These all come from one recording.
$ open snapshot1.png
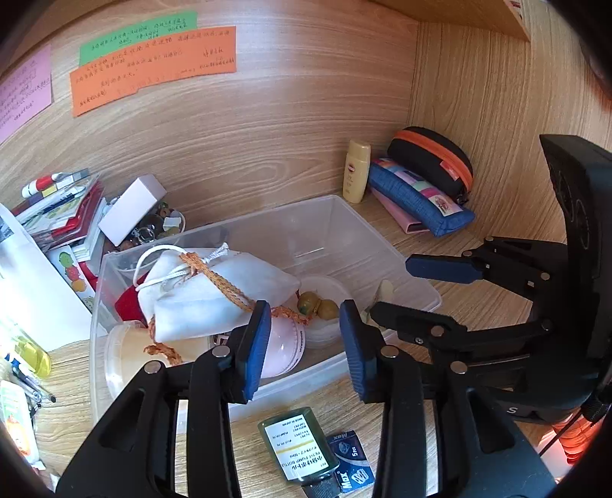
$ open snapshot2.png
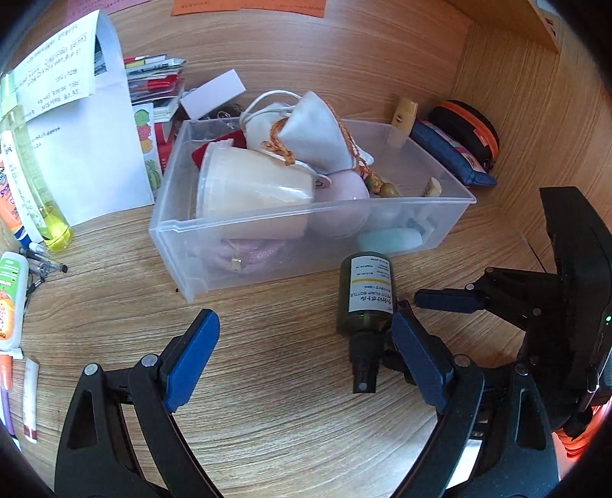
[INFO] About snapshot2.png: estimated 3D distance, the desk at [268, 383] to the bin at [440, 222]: 19.0 cm.
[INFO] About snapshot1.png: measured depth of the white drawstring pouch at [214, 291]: 10.7 cm.
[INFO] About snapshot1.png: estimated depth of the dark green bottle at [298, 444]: 10.6 cm.
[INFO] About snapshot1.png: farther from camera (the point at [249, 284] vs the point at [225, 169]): The point at [225, 169].
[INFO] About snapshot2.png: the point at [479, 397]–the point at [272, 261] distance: 14.2 cm.
